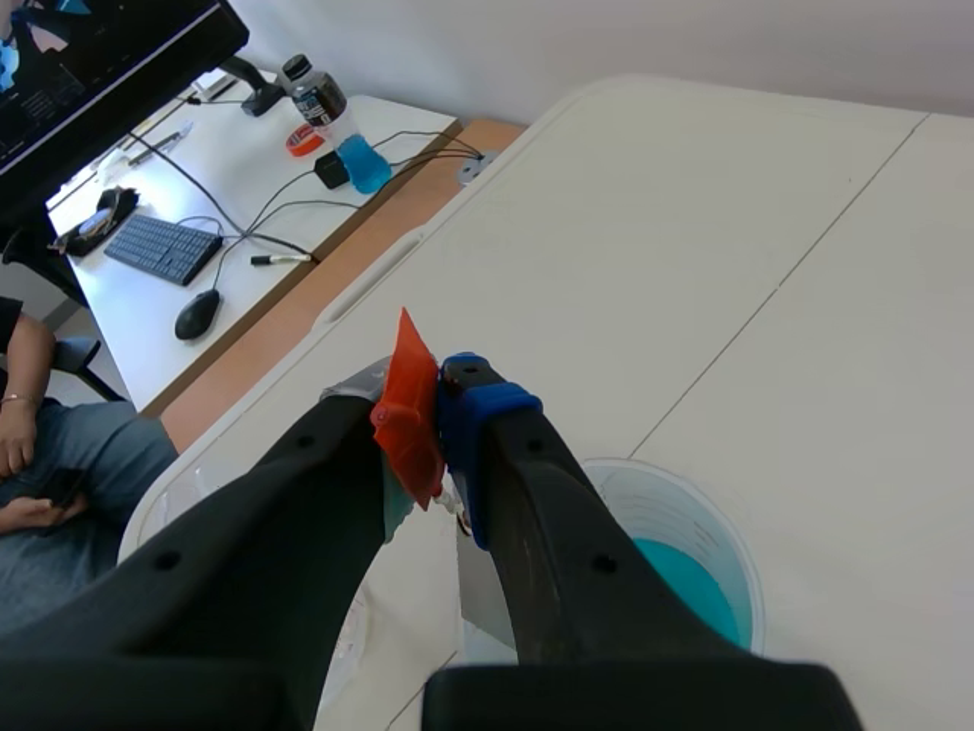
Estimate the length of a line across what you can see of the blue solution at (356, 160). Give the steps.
True size ≈ 8.8 cm
Opposite edges: (340, 144), (381, 185)
Size in pixels = √((381 - 340)² + (185 - 144)²) = 58 px
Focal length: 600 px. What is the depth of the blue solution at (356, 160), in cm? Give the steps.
Depth = focal length · true size / size in pixels = 600 · 8.8 / 58 = 91.0 cm
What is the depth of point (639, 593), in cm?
6.2
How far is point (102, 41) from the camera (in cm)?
106.7
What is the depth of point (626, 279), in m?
0.38
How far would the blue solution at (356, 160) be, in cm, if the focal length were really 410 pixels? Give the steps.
Depth = focal length · true size / size in pixels = 410 · 8.8 / 58 = 62.2 cm
